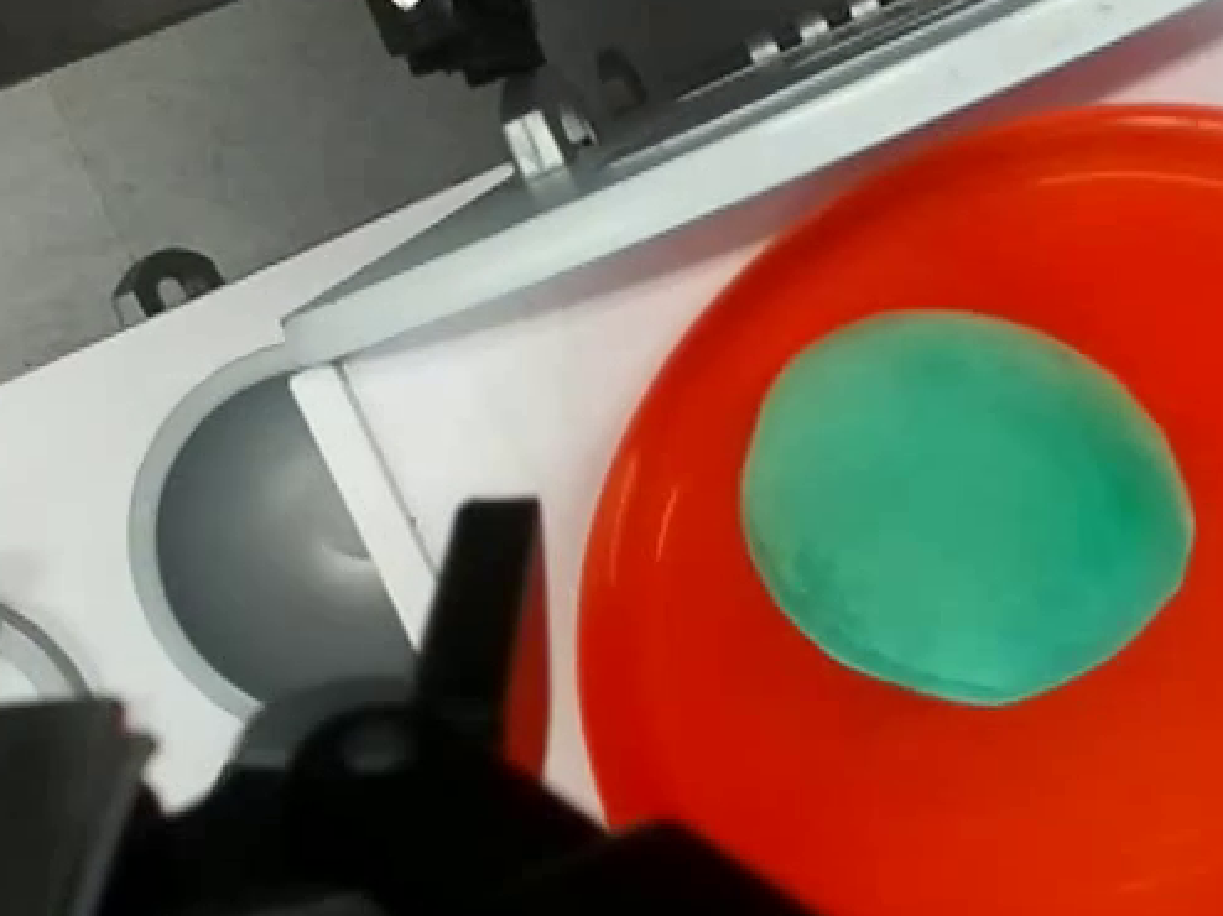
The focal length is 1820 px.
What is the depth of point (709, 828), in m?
0.325
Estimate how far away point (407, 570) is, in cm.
32.2
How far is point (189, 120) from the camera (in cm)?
113.8
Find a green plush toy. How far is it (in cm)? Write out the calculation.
Location: (969, 508)
Endpoints: (754, 442), (1182, 575)
Size in the image = √((1182 − 754)² + (575 − 442)²) = 448 px
Physical size ≈ 6.7 cm
Distance from the camera = focal length × physical size / size in the image = 1820 × 6.7 / 448 = 27.2 cm
